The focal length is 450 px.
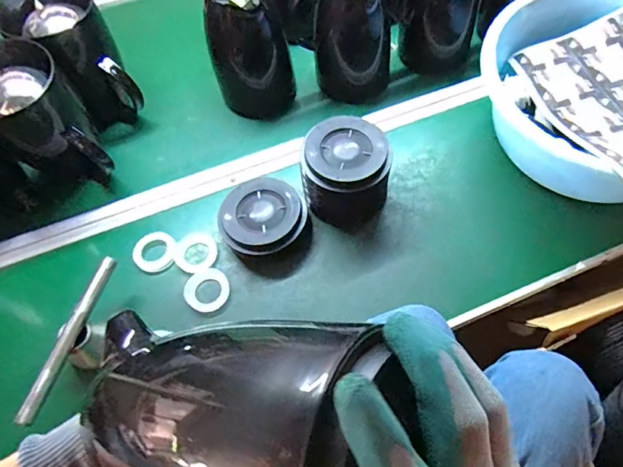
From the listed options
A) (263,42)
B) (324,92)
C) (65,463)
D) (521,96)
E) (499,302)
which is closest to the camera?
(65,463)

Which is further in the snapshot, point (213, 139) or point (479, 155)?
point (213, 139)

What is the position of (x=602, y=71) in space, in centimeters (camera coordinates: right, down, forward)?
(43.5, -24.2, 64.0)

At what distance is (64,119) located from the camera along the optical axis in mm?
703

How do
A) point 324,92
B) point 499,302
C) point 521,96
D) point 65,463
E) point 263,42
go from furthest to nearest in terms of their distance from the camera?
1. point 324,92
2. point 263,42
3. point 521,96
4. point 499,302
5. point 65,463

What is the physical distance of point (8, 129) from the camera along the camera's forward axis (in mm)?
680

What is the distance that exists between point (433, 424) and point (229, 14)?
65.1 centimetres

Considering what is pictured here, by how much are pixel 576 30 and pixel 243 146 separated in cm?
58.1

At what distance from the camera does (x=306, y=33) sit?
715 millimetres

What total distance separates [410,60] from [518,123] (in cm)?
25.1

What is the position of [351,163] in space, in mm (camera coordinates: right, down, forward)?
(54, -94, 602)

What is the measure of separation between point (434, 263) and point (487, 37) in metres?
0.343

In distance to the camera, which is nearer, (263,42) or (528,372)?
(528,372)

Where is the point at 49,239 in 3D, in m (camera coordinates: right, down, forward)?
(-0.380, 0.008, 0.700)

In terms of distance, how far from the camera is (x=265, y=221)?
0.631m

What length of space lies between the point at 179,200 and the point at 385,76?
410mm

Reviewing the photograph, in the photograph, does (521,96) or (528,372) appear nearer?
(528,372)

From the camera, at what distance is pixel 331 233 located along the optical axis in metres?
0.656

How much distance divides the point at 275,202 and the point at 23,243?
1.235ft

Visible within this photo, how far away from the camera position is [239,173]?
72.6 centimetres

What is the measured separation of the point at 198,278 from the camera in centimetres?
64.9

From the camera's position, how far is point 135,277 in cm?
65.5

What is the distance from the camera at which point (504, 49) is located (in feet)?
2.170
